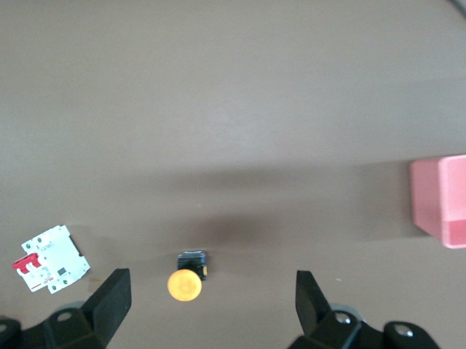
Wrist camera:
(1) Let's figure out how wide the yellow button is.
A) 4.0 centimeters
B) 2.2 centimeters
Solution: A)
